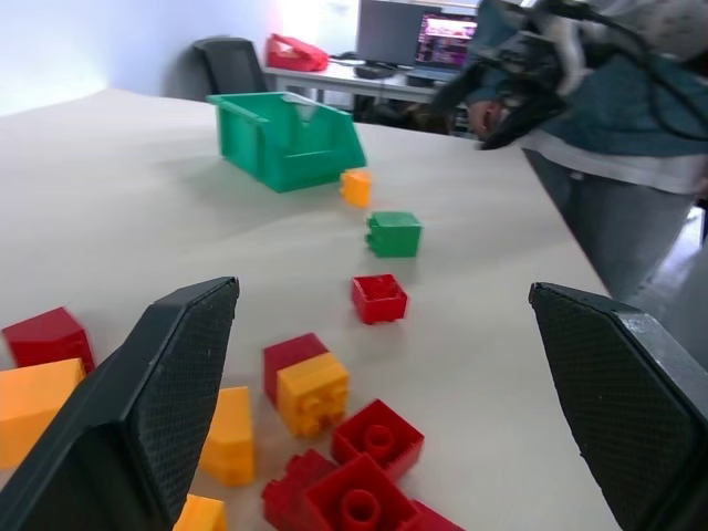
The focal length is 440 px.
Operator: Looking at this photo, is the person at (620, 155) farther from the camera than point (139, 496)? Answer yes or no.
Robot: Yes.
Operator: Tell me the distance from the viewpoint to point (16, 397). Use mm.
Robot: About 175 mm.
Operator: How far from the person at (620, 155) is point (625, 374), in mm?
Robot: About 897 mm.
Operator: How far off is point (86, 337) from whoever took this picture, in mm?
Robot: About 218 mm.
Operator: If I drew a straight line from point (616, 184) to point (625, 166), how long would it be, in mm?
Robot: About 39 mm.
Operator: Which is closer to the camera if you compare point (616, 184) and point (625, 374)?
Robot: Point (625, 374).
Operator: In this picture, how far from the camera is point (17, 337), in mm?
Robot: About 202 mm.
Operator: Find the depth of point (625, 166). Use mm.
Robot: About 816 mm.
